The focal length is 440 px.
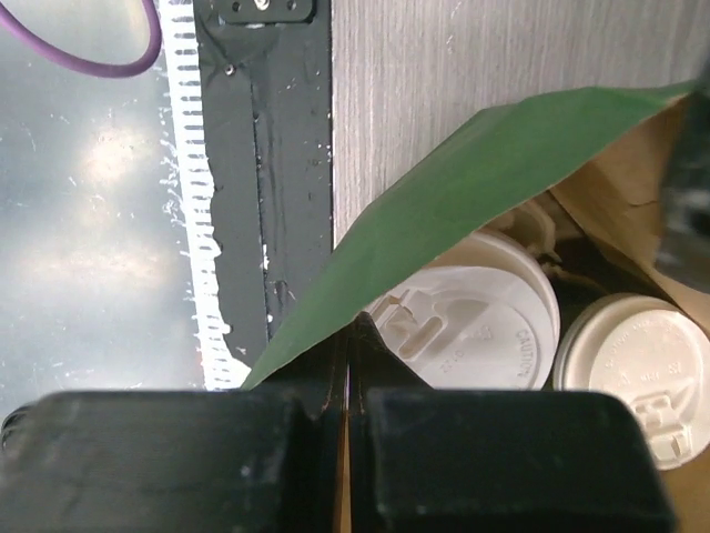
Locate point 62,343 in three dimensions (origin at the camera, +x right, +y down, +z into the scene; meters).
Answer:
(-0.299, 0.079, 0.437)

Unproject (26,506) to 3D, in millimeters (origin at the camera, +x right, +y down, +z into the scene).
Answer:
(-22, 16, 29)

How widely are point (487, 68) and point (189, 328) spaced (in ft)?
1.09

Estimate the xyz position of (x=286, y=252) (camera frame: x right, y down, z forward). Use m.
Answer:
(-0.059, -0.011, 0.365)

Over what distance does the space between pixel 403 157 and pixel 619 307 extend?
191mm

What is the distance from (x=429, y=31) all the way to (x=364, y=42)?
0.05m

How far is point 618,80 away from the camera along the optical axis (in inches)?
11.26

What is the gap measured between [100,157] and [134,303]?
0.443ft

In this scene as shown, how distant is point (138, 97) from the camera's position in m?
0.34

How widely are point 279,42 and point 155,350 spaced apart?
302 millimetres

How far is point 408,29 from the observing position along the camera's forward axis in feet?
0.97

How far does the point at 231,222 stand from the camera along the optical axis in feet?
1.19

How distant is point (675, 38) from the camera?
27.4 centimetres

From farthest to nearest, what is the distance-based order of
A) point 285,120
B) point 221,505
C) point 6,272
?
point 6,272
point 285,120
point 221,505

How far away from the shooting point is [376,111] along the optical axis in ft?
1.04

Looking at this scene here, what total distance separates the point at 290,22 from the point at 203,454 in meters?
0.33

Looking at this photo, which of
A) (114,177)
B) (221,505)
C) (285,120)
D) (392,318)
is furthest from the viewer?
(114,177)

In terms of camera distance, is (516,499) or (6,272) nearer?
(516,499)

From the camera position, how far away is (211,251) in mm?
376

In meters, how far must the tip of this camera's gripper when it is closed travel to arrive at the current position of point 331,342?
0.04

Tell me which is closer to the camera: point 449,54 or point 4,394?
point 449,54

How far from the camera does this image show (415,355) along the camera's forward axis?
0.508 ft

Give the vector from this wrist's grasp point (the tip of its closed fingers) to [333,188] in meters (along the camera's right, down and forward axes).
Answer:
(-0.016, -0.079, 0.193)

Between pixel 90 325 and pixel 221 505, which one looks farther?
pixel 90 325

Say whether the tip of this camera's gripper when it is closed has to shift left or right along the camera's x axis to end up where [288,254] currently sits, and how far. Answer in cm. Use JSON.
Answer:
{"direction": "left", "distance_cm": 5.4}

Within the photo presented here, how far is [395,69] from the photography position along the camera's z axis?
30.7 cm

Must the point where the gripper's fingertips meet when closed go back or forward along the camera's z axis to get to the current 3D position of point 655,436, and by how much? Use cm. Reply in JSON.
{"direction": "forward", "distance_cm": 3.5}
